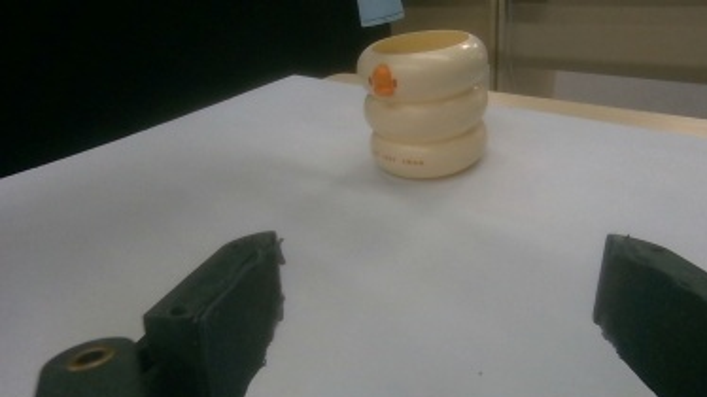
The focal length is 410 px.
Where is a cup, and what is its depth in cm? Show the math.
Pixel: (426, 104)
Opposite edges: (365, 104), (486, 104)
Span in the image = 486 - 365 = 121 px
Actual span: about 9.5 cm
Depth = focal length * actual span / span in the image = 410 * 9.5 / 121 = 32.2 cm
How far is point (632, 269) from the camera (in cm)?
8.1
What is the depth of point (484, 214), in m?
0.293
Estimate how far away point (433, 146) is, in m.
0.322
